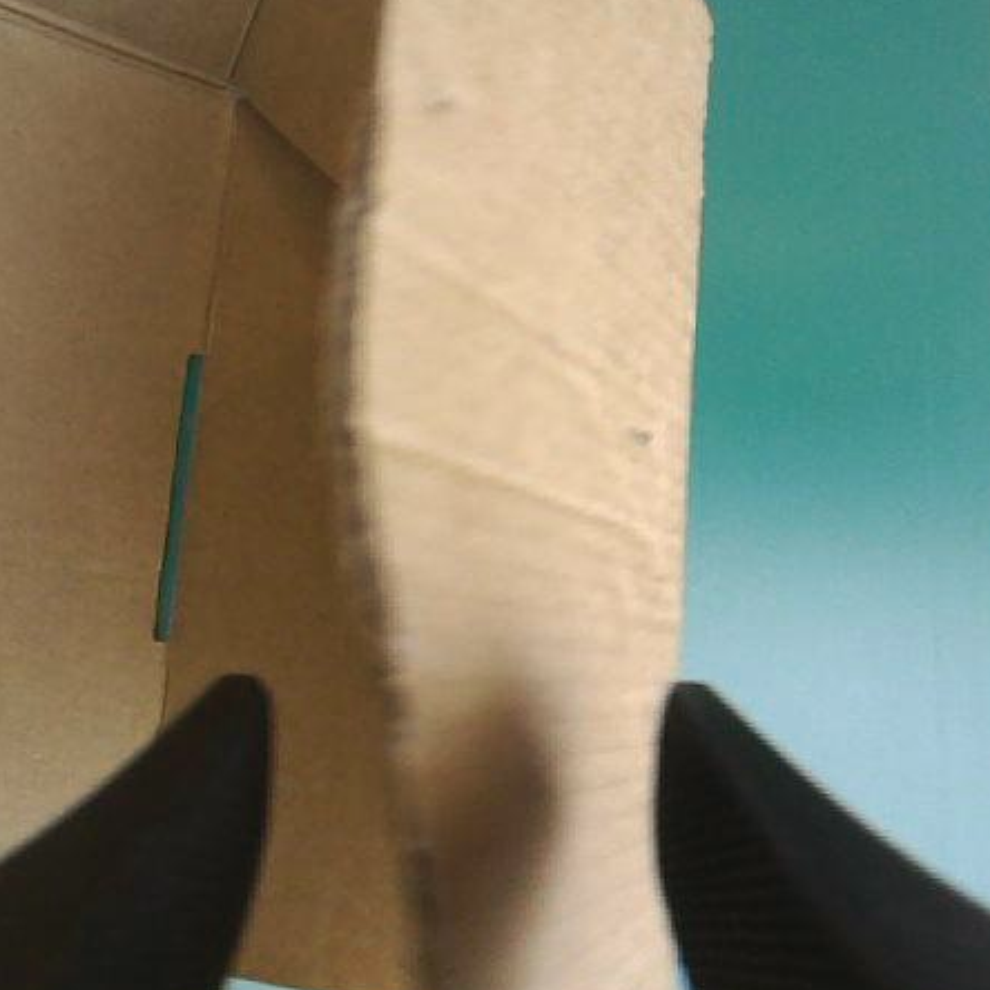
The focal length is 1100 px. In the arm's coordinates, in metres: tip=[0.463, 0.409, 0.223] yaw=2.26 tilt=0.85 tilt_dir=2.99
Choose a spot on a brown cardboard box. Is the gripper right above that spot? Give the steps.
Brown cardboard box: pixel (25, 195)
Going straight down, the gripper lands at: (67, 704)
Gap right in the image: about -0.017 m
Gap up in the image: about 0.096 m
Image right, in the arm's axes = (cos(yaw), sin(yaw)) = (cos(2.26), sin(2.26)) = (-0.636, 0.772)
Image up, in the arm's axes = (-sin(yaw), cos(yaw)) = (-0.772, -0.636)
Move = gap right * image right + gap up * image up = -0.017 * (-0.636, 0.772) + 0.096 * (-0.772, -0.636) = (-0.063, -0.074) m
Target = tip + move = (0.463, 0.409) + (-0.063, -0.074) = (0.400, 0.335) m
Distance to move = sqrt((-0.063)^2 + (-0.074)^2) = 0.097 m
Lined up (within 0.02 m)? 0.097 >= 0.02, so no
